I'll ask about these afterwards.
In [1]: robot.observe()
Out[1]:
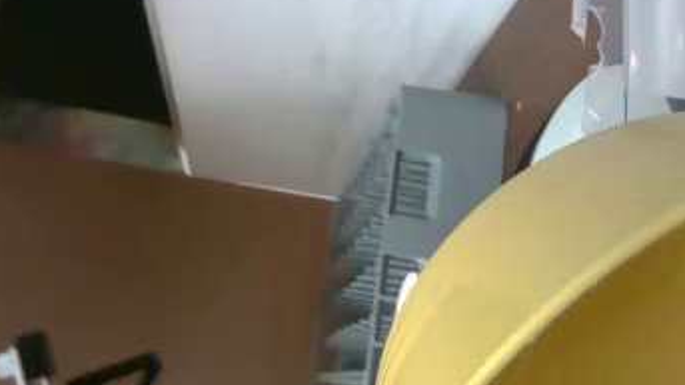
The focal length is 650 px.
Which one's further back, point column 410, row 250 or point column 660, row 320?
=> point column 410, row 250
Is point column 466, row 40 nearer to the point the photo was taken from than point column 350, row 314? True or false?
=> true
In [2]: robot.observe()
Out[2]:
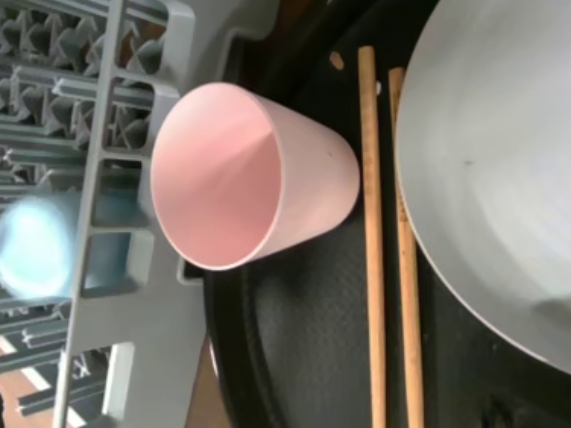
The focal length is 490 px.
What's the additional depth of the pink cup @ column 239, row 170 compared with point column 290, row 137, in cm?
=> around 5.0 cm
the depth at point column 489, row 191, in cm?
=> around 22.4 cm
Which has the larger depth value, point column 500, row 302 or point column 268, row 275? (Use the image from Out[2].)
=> point column 268, row 275
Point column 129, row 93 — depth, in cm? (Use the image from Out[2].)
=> around 24.6 cm
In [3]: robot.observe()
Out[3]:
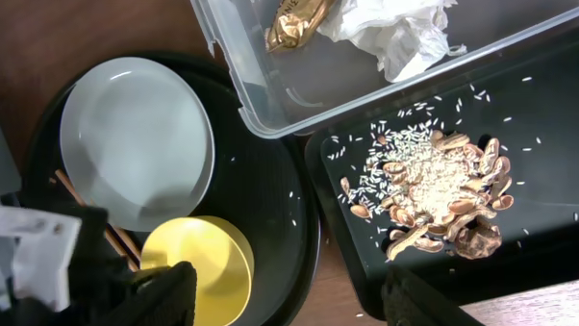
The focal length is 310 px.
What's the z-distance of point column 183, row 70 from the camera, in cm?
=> around 32.8 cm
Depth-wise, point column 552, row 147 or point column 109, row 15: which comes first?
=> point column 552, row 147
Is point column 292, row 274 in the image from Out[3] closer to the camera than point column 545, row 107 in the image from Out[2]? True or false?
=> false
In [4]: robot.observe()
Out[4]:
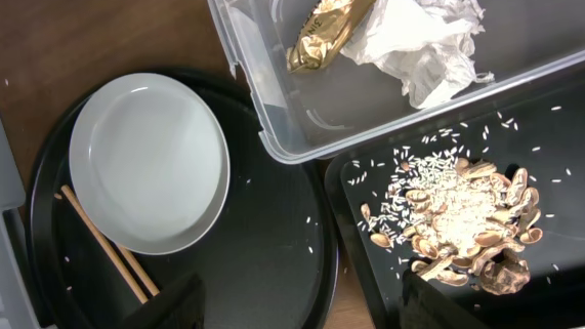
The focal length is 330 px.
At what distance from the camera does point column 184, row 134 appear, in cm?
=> around 35.4 cm
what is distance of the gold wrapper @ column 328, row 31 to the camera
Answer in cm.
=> around 29.0 cm
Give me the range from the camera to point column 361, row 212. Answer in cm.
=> around 31.7 cm
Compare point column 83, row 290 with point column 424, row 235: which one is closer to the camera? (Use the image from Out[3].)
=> point column 83, row 290
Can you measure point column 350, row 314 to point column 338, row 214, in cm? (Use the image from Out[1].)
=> around 16.4 cm
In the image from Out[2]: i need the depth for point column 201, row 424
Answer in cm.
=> around 33.7 cm
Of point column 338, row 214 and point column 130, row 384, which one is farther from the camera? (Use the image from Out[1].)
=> point column 338, row 214
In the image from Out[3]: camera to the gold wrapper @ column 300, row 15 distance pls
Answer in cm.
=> around 28.0 cm
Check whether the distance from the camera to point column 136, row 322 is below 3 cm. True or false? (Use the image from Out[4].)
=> false
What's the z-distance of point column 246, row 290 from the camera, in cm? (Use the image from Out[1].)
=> around 120.6 cm
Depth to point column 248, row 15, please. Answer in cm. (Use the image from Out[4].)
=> around 30.1 cm
